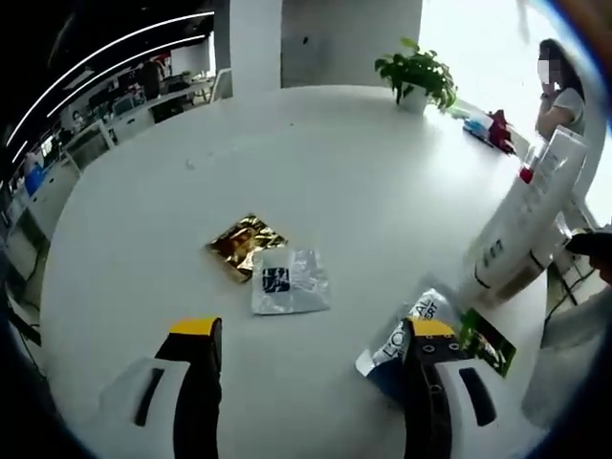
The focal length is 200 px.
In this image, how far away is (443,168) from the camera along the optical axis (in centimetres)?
32.9

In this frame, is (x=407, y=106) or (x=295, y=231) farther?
(x=407, y=106)

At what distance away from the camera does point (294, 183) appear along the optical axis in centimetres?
26.4

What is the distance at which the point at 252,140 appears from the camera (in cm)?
36.4

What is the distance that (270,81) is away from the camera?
218.3cm

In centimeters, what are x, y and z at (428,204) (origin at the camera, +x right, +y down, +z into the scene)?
(16.7, -3.5, 24.8)

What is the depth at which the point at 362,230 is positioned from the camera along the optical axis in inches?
8.27

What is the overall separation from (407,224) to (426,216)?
3.7 centimetres

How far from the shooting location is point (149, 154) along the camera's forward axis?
0.361 meters

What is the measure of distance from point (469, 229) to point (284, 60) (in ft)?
11.915

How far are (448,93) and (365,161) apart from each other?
681mm

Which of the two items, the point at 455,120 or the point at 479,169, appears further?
the point at 455,120

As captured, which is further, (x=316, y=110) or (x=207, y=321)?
(x=316, y=110)

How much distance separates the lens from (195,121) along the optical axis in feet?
1.625

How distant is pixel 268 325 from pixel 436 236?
20.5 centimetres

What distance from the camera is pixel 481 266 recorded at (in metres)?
0.130

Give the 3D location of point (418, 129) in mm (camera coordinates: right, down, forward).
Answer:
(323, -298, 489)

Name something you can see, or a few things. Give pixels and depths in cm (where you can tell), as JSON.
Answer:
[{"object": "tube", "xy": [529, 219]}, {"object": "person", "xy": [559, 90]}, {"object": "round white table", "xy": [316, 163], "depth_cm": 30.1}, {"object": "potted plant", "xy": [419, 76], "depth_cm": 54.2}, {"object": "gold sachet", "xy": [241, 244], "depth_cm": 19.2}, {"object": "clear sachet", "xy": [291, 283]}]
